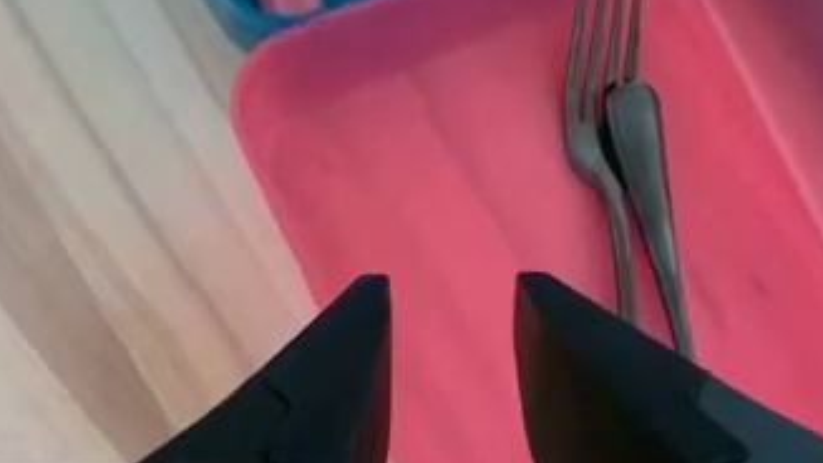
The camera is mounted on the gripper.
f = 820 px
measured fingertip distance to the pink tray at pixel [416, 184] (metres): 0.153
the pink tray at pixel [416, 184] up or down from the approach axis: down
